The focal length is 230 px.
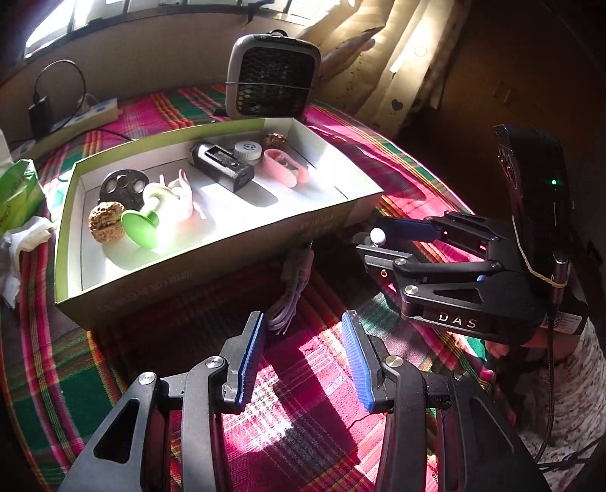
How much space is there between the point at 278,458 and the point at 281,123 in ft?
0.968

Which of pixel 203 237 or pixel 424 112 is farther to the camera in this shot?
pixel 424 112

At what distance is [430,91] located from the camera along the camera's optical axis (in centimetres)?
66.6

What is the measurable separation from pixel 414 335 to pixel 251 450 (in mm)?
132

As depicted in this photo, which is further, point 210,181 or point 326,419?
point 210,181

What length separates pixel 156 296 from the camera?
110mm

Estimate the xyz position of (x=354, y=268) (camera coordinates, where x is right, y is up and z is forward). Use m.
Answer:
(0.039, -0.008, 0.173)

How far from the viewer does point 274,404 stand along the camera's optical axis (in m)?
0.104

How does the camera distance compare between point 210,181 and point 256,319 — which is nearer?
point 256,319

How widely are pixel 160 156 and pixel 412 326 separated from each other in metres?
0.263

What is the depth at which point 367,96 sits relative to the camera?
61.3 centimetres

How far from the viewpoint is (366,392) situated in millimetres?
68

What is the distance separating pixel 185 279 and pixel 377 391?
0.107 meters

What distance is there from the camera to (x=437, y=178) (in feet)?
1.148

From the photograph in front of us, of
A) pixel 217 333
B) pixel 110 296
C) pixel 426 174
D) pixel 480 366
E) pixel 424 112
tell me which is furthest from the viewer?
pixel 424 112

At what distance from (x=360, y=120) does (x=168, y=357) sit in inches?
36.01

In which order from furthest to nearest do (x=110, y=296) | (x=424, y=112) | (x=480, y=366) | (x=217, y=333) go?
(x=424, y=112) > (x=480, y=366) > (x=217, y=333) > (x=110, y=296)

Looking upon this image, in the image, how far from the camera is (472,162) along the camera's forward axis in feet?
2.309

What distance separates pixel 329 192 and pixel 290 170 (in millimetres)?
45

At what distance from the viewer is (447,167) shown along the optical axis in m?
0.798

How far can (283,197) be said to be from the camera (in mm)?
197

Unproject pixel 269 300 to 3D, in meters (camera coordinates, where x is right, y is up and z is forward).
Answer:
(-0.020, -0.026, 0.140)

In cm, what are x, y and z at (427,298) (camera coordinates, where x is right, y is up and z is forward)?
(5.9, -1.9, 9.8)
